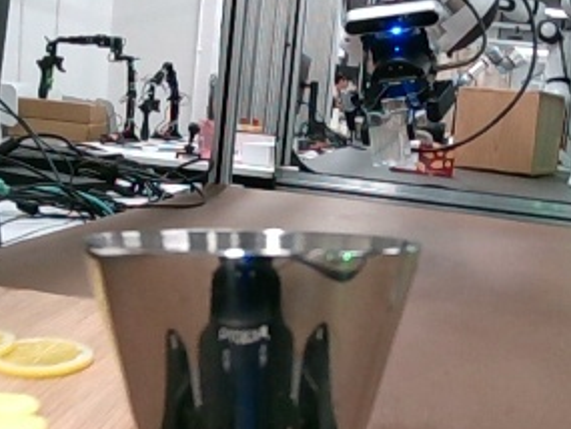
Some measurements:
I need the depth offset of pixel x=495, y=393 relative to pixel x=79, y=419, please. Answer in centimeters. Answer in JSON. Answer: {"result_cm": 14.1}
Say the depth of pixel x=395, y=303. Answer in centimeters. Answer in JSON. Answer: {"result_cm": 10.8}
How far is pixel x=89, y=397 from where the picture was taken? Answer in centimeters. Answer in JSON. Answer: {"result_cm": 40.5}
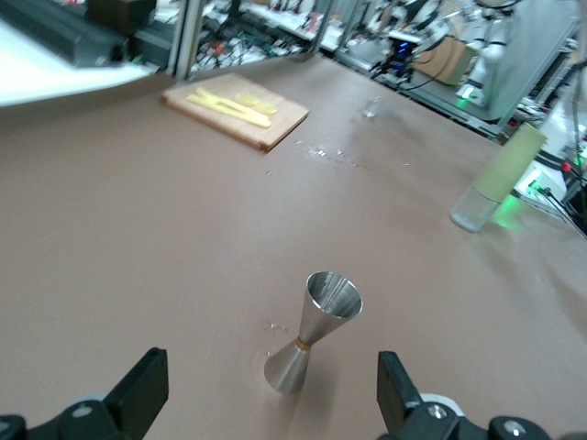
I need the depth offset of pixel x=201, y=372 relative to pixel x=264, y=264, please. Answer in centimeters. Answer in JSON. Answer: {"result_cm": -13.7}
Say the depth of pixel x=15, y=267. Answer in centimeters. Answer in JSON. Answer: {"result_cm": 31.8}
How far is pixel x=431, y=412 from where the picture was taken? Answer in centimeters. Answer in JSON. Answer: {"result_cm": 10.3}
